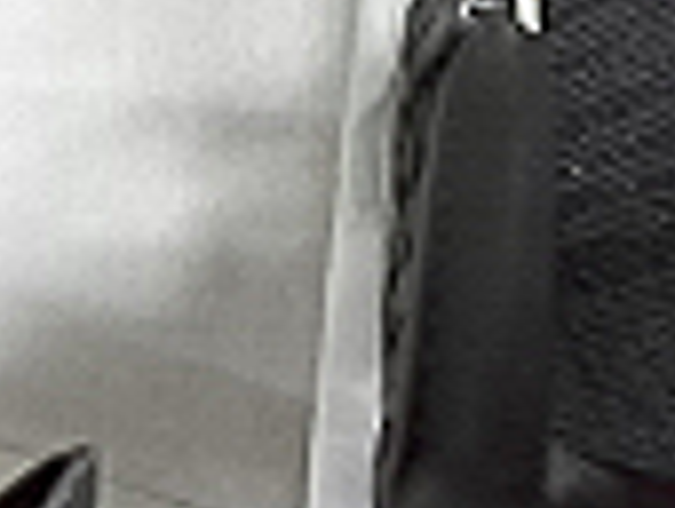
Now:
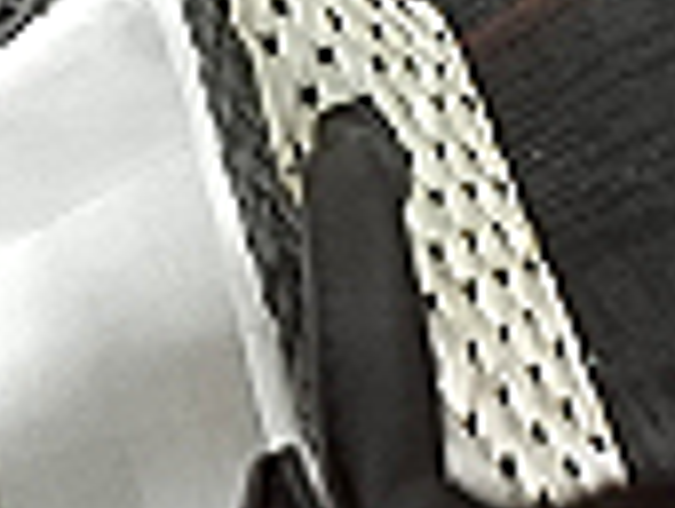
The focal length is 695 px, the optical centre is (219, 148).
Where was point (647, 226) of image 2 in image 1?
[597, 266]
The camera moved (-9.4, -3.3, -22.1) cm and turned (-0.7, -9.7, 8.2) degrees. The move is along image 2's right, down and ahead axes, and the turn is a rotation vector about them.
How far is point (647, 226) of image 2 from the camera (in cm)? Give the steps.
In image 1: (597, 266)
Lens distortion: small
Without the rotation = (597, 266) rotated by (0.7, 9.7, -8.2) degrees = (780, 200)
Shift in x = 780 - 647 = 133 px
Pixels from centre = 780 - 219 = 561 px
Depth = (focal length * move right - pixels from centre * move ahead) / shift = (695 * (-9.4) - 561 * (-22.1)) / 133 = (-6533 - (-12398.1)) / 133 = 5865.1 / 133 = 44.1 cm
